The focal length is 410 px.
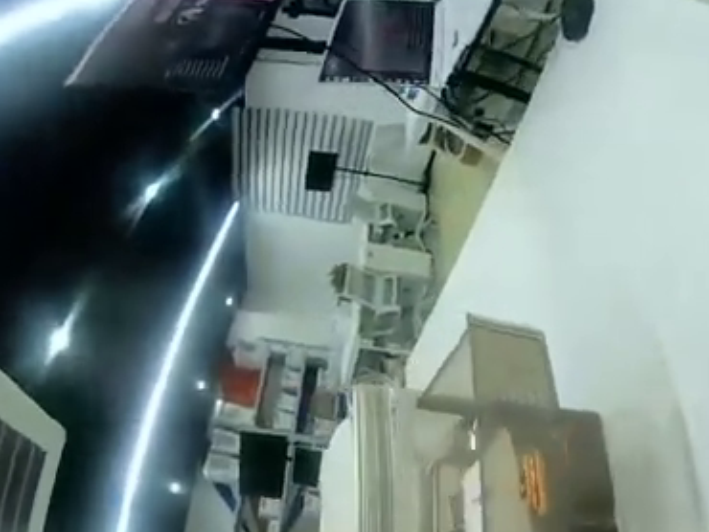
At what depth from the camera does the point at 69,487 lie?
6.782ft

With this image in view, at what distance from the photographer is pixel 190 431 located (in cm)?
451.6

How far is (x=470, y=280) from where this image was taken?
2.696 feet

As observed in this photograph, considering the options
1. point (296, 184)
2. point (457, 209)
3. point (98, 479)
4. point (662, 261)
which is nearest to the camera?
point (662, 261)

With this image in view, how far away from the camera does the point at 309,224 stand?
5.546 metres

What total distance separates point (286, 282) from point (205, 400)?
2.137 metres

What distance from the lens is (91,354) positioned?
8.379 ft

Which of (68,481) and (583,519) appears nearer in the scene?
(583,519)

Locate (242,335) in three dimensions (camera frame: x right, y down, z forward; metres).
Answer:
(-1.674, 0.995, 5.809)

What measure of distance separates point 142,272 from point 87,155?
132.5 centimetres

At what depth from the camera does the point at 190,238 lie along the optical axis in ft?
14.014

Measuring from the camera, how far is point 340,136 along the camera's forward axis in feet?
15.739

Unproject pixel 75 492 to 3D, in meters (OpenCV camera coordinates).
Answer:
(-2.129, 1.520, 2.122)

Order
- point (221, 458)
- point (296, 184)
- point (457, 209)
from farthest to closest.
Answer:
point (296, 184) > point (221, 458) > point (457, 209)

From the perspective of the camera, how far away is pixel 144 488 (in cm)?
334.1

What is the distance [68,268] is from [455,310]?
8.418 feet

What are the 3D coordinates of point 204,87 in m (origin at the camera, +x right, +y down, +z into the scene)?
(-0.250, -0.313, 0.605)

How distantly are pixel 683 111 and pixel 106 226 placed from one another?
325.8 centimetres

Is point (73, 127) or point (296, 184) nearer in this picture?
point (73, 127)

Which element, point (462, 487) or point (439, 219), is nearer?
point (462, 487)

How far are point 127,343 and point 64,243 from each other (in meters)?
1.229

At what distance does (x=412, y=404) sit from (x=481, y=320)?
10.5 centimetres

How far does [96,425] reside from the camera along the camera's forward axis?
254.3 cm
